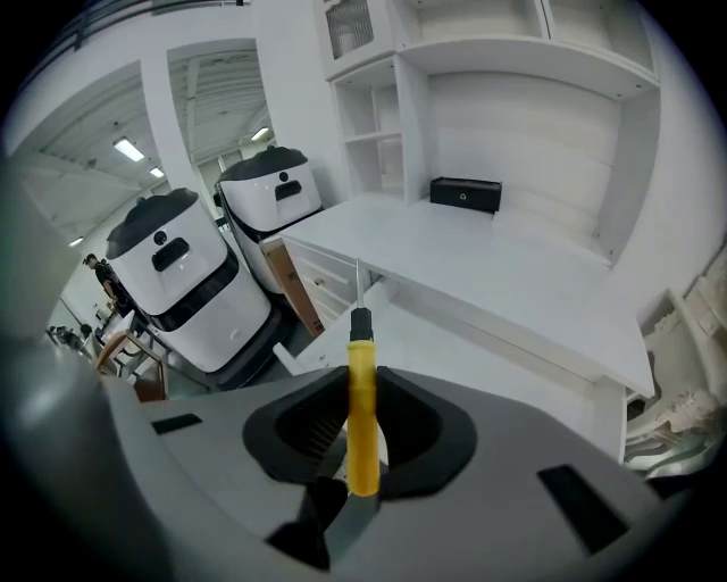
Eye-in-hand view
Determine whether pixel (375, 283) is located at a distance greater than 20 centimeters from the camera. yes
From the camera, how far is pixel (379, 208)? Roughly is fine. around 56 centimeters
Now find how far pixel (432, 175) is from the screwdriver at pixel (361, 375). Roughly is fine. around 77 centimeters
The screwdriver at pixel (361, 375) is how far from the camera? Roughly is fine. around 10 centimeters
